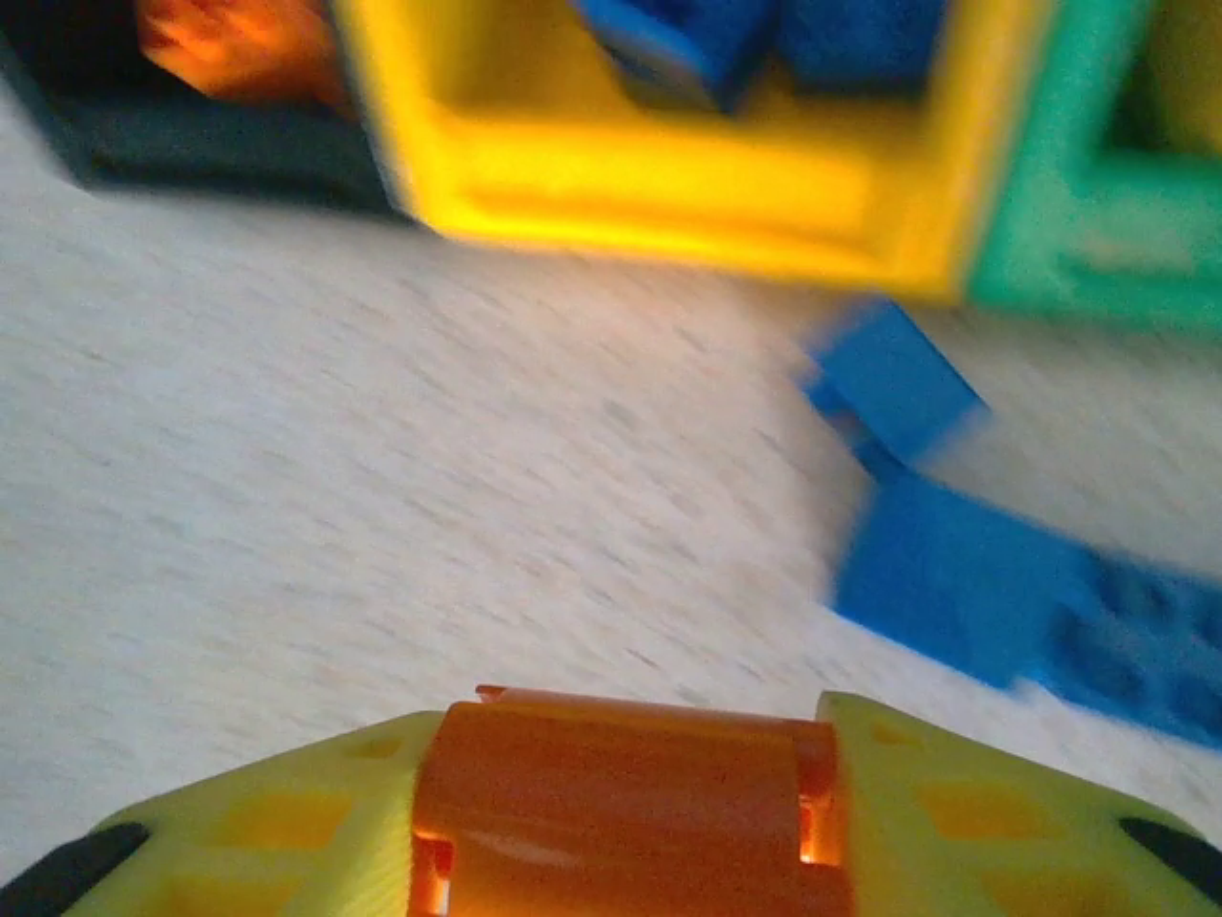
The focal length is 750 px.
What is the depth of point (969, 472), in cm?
17.0
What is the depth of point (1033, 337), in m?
0.17
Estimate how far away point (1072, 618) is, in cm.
14.3
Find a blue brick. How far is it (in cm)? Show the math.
Location: (888, 392)
Opposite edges: (836, 336), (934, 445)
Span in the image = √((934 − 836)² + (445 − 336)²) = 147 px
Actual span ≈ 2.9 cm
Distance from the camera = focal length × actual span / span in the image = 750 × 2.9 / 147 = 14.8 cm
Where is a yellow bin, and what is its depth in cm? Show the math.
Location: (516, 142)
Opposite edges: (380, 150), (1005, 150)
Span in the image = 1005 − 380 = 625 px
Actual span ≈ 12.4 cm
Distance from the camera = focal length × actual span / span in the image = 750 × 12.4 / 625 = 14.9 cm
